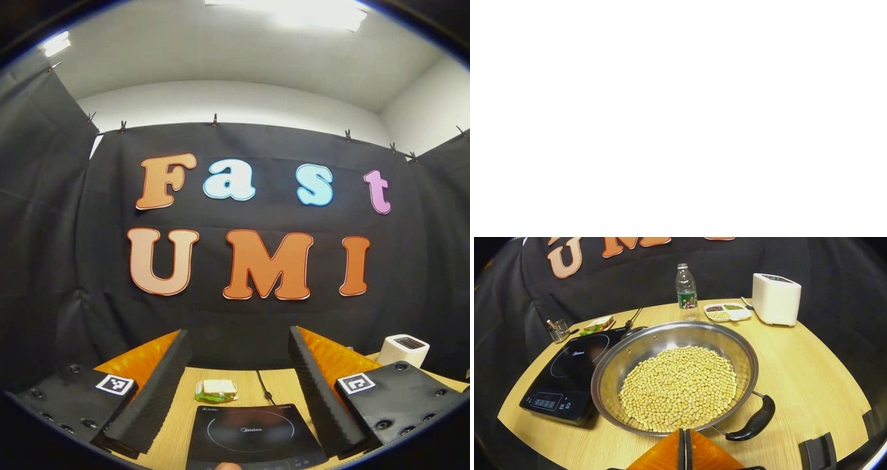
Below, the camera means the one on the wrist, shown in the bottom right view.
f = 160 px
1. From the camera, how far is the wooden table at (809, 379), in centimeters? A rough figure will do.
22 centimeters.
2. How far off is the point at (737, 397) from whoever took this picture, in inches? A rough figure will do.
The point at (737, 397) sits about 8 inches away.
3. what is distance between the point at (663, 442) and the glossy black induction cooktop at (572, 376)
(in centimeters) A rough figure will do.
Somewhere around 26 centimeters.
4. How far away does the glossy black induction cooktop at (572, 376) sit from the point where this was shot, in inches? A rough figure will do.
10 inches.
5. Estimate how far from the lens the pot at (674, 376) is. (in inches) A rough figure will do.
10 inches or so.
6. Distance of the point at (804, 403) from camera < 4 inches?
No
